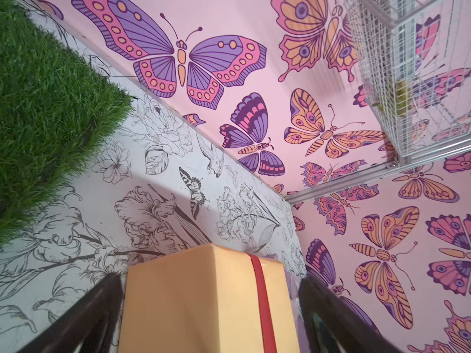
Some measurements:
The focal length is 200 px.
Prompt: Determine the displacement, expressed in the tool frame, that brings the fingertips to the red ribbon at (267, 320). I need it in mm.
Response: Shift 54 mm to the right, 118 mm down and 48 mm forward.

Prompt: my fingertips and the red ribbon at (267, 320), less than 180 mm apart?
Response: yep

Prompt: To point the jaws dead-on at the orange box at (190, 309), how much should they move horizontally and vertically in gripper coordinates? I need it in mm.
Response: The in-plane displacement from the gripper axis to the orange box at (190, 309) amounts to 18 mm to the left and 84 mm down.

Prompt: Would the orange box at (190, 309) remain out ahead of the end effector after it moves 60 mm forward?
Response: nope

